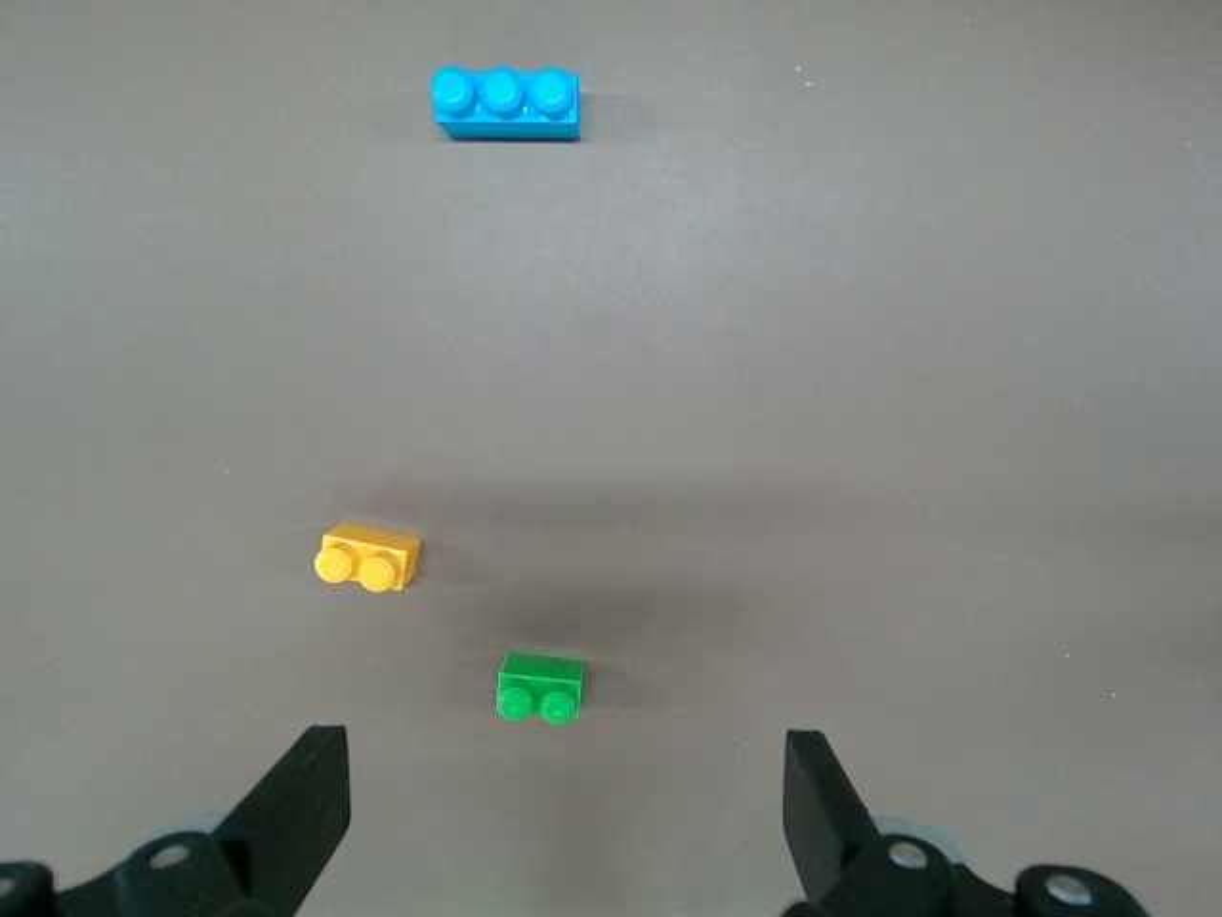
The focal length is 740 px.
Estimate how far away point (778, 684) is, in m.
0.597
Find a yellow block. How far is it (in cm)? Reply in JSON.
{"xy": [369, 558], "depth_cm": 52.1}
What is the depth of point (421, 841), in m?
0.625
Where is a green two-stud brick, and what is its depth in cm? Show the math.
Pixel: (541, 684)
Edges: (498, 685), (581, 693)
Apparent size = √((581 - 498)² + (693 - 685)²) = 83 px
Actual size ≈ 6.3 cm
Distance from the camera = focal length × actual size / apparent size = 740 × 6.3 / 83 = 56.2 cm
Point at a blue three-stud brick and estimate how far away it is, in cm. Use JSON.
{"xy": [508, 104], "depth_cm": 46.5}
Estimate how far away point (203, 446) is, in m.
0.562
